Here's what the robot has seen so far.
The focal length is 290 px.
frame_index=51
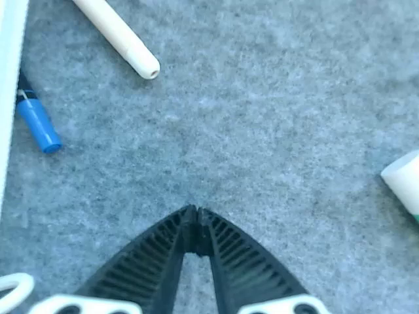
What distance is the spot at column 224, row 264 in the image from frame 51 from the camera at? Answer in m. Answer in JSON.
{"value_m": 0.093}
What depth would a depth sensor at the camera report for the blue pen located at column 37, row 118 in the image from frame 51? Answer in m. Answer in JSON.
{"value_m": 0.133}
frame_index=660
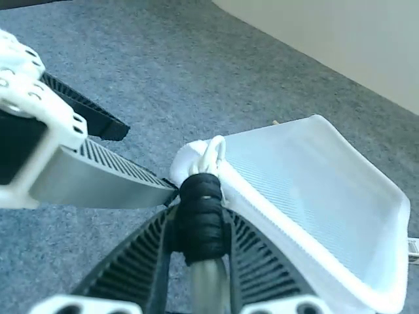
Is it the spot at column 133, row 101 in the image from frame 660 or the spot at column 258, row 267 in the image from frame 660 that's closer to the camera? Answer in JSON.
{"value": "spot at column 258, row 267 in the image from frame 660"}
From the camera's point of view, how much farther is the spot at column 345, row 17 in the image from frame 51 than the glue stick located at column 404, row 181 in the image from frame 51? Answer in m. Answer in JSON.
{"value_m": 0.026}
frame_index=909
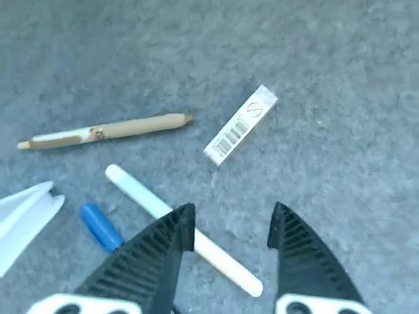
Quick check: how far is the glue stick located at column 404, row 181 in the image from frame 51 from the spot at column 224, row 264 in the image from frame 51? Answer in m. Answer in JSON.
{"value_m": 0.089}
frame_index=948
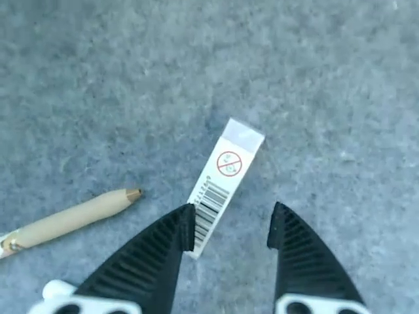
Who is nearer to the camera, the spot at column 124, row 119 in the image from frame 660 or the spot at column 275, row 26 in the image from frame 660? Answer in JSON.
{"value": "spot at column 124, row 119 in the image from frame 660"}
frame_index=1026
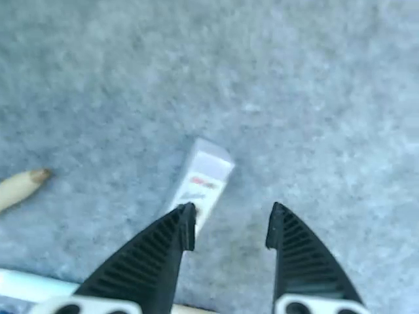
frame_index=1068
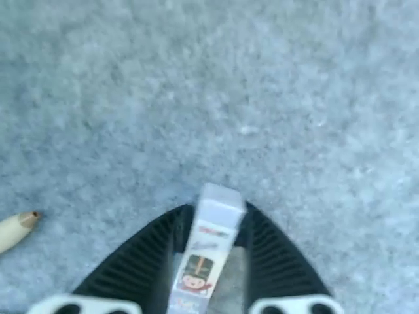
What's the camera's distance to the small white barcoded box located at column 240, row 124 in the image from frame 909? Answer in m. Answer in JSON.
{"value_m": 0.199}
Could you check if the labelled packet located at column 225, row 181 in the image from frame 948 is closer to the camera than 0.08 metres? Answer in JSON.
{"value": false}
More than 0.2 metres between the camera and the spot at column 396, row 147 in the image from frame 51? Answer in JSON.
{"value": false}
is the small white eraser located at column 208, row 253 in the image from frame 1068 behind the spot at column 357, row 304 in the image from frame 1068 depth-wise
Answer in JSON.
{"value": false}
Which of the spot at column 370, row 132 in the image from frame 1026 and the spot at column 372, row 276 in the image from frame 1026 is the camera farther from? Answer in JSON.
{"value": "spot at column 372, row 276 in the image from frame 1026"}
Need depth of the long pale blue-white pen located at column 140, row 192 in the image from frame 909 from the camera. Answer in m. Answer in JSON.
{"value_m": 0.216}
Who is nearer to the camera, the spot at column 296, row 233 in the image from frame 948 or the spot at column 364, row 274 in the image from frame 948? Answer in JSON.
{"value": "spot at column 296, row 233 in the image from frame 948"}
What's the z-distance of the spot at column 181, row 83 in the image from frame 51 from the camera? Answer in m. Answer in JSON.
{"value_m": 0.146}
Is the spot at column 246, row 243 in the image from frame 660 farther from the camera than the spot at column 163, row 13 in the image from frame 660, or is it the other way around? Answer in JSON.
{"value": "spot at column 163, row 13 in the image from frame 660"}
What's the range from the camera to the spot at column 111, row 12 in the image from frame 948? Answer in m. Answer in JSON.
{"value_m": 0.129}
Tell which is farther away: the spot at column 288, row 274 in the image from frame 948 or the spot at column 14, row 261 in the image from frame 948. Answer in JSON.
{"value": "spot at column 14, row 261 in the image from frame 948"}
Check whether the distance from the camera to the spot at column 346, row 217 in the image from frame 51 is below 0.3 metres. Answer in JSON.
{"value": true}
